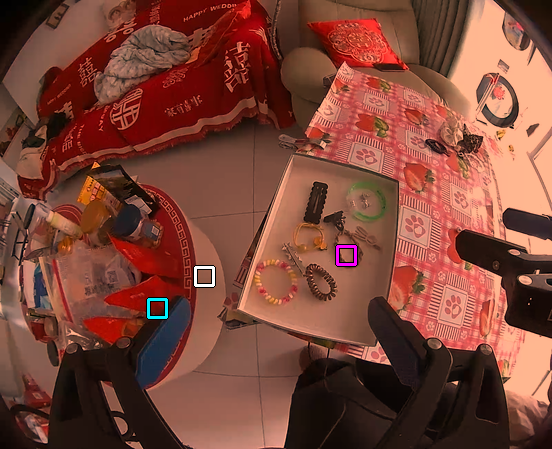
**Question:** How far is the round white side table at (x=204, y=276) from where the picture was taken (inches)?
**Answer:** 23.5 inches.

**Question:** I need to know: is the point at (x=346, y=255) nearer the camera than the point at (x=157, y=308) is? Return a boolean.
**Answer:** True

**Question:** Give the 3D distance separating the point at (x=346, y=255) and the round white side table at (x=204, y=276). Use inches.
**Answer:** 17.1 inches.

